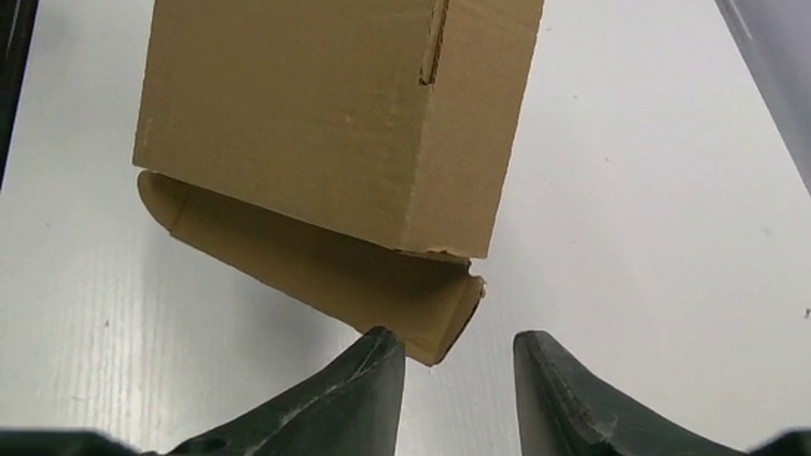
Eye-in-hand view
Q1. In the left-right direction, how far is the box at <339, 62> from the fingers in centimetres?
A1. 3.4 cm left

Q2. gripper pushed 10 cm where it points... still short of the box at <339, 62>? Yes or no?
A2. no

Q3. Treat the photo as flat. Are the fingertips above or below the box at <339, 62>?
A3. below

